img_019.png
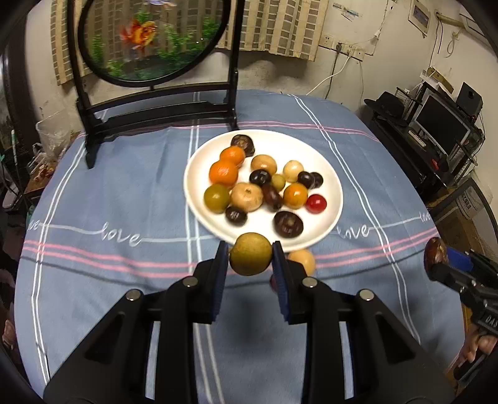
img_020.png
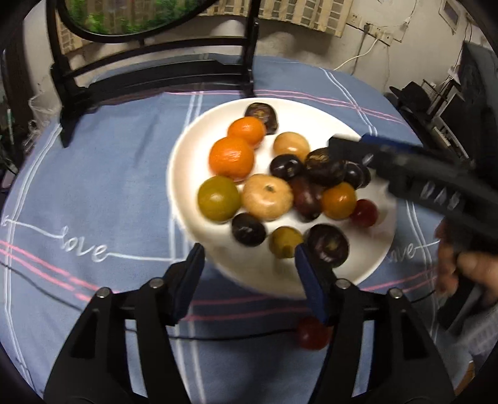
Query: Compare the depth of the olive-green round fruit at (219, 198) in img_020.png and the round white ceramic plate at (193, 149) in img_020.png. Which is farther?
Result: The round white ceramic plate.
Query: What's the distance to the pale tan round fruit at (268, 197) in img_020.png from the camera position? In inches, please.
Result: 6.3 inches.
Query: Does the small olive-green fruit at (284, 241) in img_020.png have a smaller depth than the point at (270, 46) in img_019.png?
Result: Yes.
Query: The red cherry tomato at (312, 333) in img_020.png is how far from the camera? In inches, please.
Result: 4.6 inches.
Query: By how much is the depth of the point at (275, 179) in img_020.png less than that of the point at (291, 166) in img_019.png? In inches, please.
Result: 5.5 inches.
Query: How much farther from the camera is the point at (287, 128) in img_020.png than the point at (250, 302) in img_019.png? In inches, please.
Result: 1.5 inches.
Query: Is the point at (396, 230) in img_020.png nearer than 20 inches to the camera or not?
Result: Yes.
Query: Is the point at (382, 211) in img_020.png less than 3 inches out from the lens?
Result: No.
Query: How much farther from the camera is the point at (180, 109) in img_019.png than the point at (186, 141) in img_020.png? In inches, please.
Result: 7.1 inches.
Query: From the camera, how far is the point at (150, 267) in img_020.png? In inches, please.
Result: 5.9 inches.
